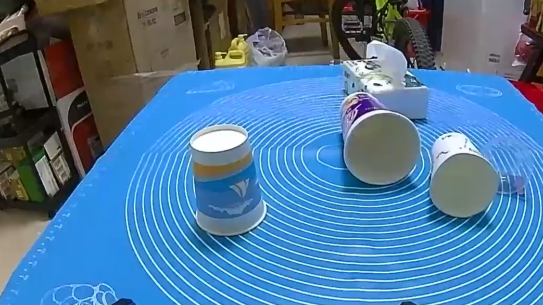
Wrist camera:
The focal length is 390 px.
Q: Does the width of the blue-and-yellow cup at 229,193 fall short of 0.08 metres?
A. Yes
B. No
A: A
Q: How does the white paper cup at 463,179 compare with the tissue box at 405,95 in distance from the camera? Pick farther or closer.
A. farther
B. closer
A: B
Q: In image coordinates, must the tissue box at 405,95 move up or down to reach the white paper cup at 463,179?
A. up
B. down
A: B
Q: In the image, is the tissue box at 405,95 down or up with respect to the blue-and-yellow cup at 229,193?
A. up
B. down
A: A
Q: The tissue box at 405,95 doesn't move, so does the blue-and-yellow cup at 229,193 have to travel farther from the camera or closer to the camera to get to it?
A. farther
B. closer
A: A
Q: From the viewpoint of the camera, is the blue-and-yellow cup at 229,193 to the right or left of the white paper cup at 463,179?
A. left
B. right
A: A
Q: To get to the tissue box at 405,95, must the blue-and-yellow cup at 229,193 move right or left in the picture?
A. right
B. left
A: A
